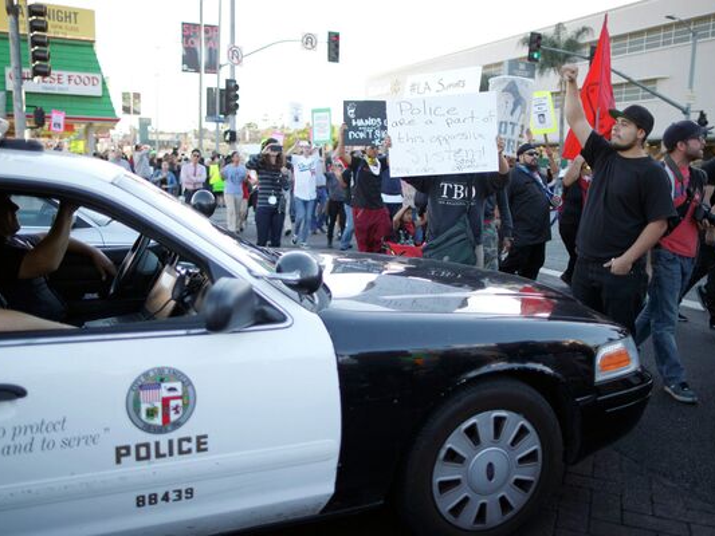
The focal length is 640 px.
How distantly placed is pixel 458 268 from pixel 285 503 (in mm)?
1781

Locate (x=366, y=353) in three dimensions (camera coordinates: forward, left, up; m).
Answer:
(2.29, -0.03, -0.30)

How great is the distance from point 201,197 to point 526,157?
13.7 ft

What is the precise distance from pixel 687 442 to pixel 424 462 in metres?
2.16

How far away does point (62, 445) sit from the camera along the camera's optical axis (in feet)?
6.26

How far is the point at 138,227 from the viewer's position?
2.17 m

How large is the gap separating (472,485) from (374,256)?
160 cm

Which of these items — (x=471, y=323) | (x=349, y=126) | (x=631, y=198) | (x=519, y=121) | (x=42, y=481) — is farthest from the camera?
(x=349, y=126)

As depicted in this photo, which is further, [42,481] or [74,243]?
[74,243]

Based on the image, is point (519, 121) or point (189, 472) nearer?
point (189, 472)

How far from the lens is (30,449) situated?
1.88 m

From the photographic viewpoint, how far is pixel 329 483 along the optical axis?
7.60ft

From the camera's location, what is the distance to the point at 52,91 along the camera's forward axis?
25.0m

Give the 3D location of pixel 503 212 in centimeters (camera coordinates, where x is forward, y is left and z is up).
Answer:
(604, -137, 52)

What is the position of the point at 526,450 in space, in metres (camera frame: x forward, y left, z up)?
(2.62, -0.69, -0.74)

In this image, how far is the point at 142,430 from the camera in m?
1.99

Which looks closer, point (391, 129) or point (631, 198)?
point (631, 198)

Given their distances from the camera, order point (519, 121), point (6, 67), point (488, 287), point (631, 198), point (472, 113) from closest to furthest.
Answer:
point (488, 287) → point (631, 198) → point (472, 113) → point (519, 121) → point (6, 67)

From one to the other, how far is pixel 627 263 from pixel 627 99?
1798 inches

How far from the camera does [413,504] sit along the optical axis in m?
2.46

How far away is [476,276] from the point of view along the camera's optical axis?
340 cm

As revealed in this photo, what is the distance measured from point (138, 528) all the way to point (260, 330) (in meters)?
0.75

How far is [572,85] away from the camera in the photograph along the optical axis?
4.23 metres
